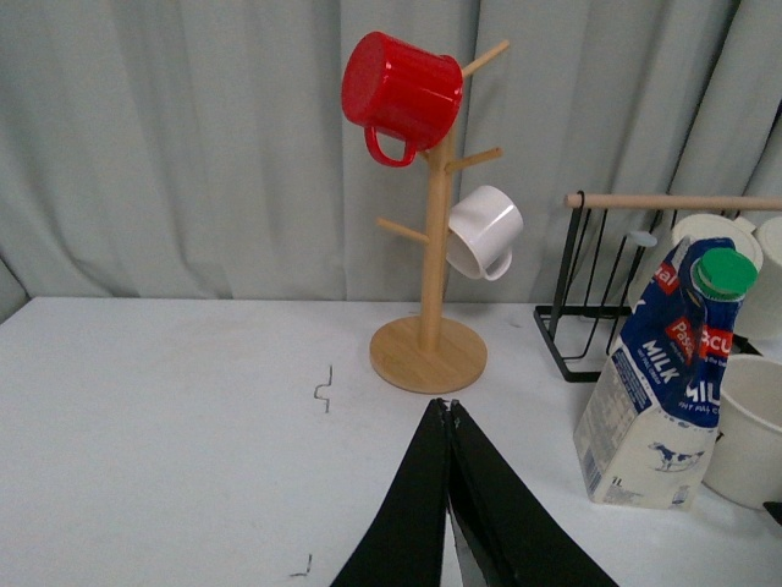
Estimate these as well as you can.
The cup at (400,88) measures 90 millimetres across.
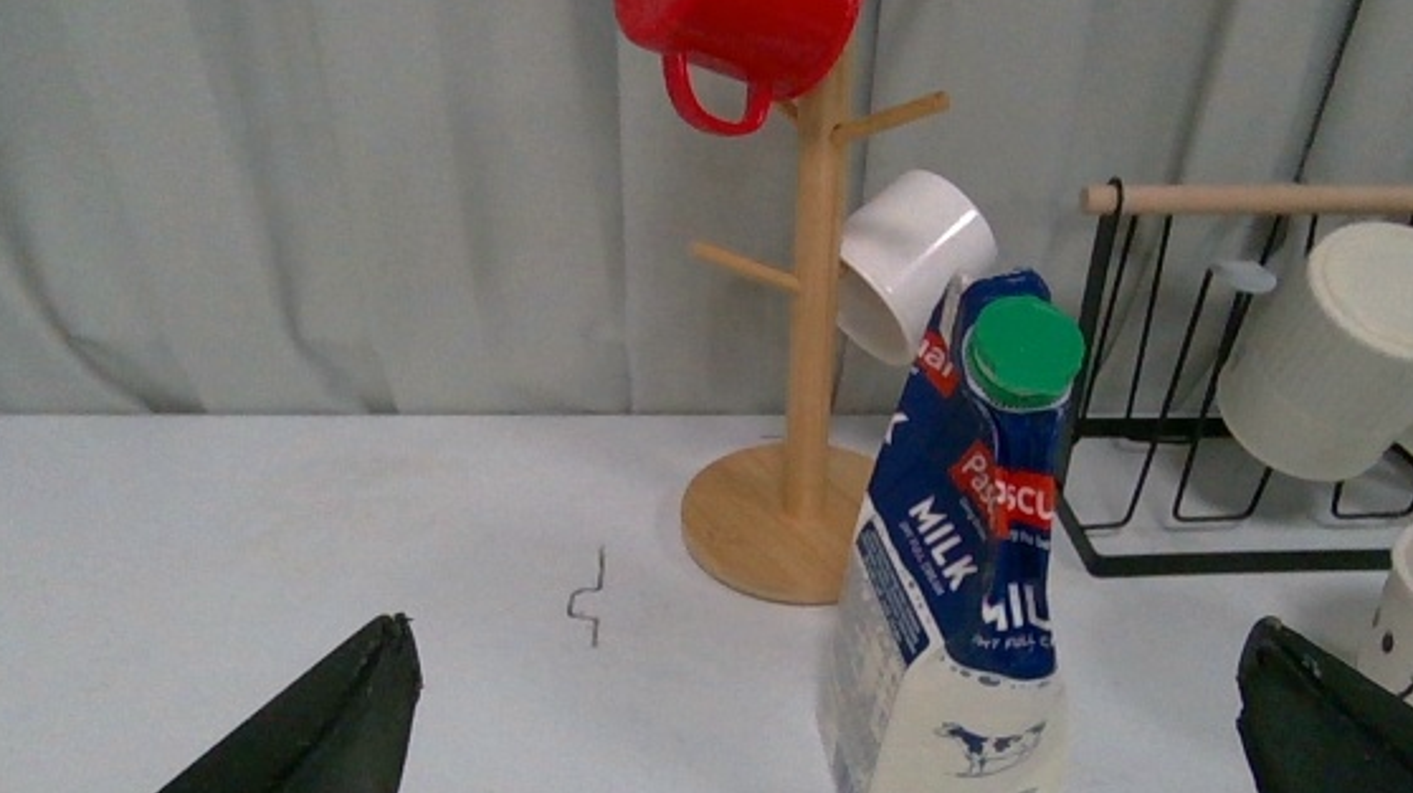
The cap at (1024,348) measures 29 millimetres across.
